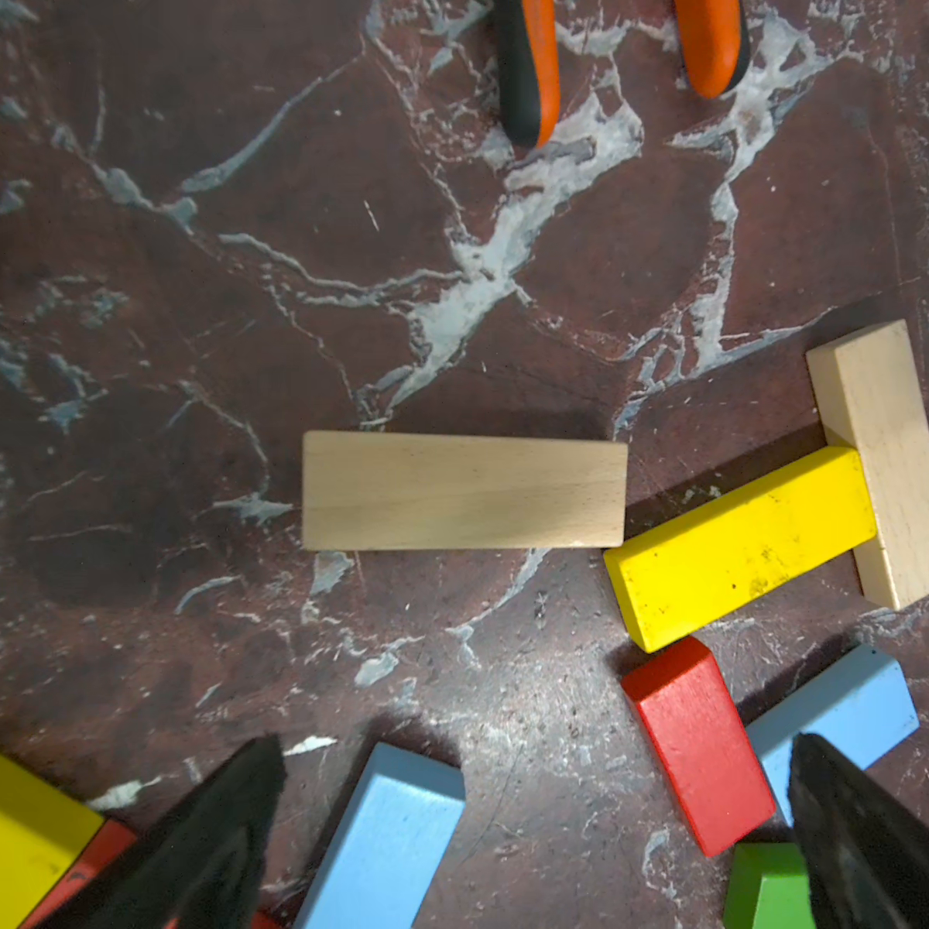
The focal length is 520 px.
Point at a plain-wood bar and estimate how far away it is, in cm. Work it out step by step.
Location: (465, 490)
Opposite edges: (302, 490), (626, 497)
Apparent size = sqrt((626 - 302)**2 + (497 - 490)**2) = 324 px
True size ~ 9.0 cm
Depth = focal length * true size / apparent size = 520 * 9.0 / 324 = 14.4 cm
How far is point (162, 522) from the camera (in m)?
0.140
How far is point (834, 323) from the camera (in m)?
0.185
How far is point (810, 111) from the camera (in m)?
0.176
